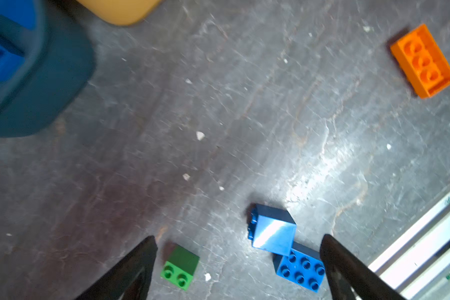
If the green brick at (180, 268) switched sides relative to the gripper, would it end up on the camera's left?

no

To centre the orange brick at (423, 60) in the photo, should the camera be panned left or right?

right

